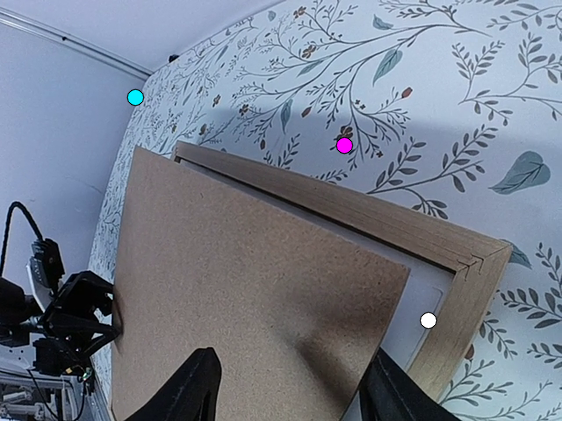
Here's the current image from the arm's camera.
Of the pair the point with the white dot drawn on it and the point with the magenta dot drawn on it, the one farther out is the point with the magenta dot drawn on it.
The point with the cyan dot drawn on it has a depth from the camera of 75.0 cm.
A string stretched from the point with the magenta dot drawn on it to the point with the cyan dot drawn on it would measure 77.6 cm.
